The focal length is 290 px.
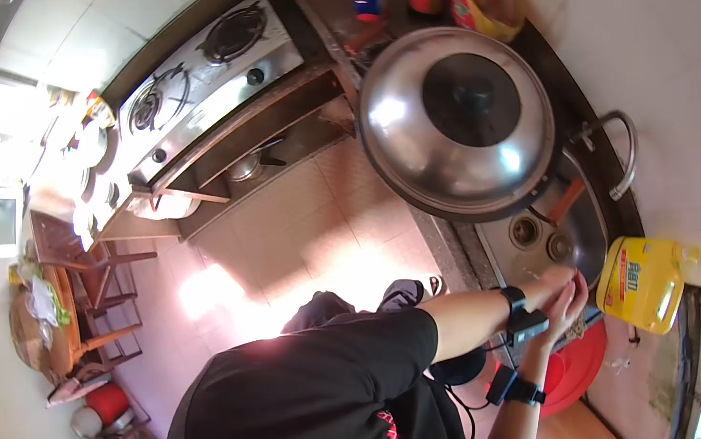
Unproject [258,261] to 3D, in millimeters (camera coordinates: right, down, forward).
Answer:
(-501, 219, 1525)

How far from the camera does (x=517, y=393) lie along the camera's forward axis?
36.9cm

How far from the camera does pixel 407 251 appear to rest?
1.406 metres

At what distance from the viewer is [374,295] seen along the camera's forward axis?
1377 millimetres

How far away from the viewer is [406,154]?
57.4 centimetres

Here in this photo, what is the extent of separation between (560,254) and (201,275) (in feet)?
5.916

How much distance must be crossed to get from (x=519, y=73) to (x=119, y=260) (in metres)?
2.684

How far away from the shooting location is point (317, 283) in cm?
148.3

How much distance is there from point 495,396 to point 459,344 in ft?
0.551

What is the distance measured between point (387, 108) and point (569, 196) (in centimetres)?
38.6

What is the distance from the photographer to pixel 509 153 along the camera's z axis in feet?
1.731

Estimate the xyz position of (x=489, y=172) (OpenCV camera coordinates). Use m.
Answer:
(0.279, -0.098, 0.538)

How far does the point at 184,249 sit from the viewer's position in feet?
5.217

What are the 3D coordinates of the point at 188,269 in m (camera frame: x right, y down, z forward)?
(-1.025, 0.292, 1.621)

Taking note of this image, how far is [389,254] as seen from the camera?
55.73 inches

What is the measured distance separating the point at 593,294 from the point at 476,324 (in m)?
0.500

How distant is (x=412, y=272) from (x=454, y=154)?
0.889 meters

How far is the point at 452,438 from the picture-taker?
0.854ft
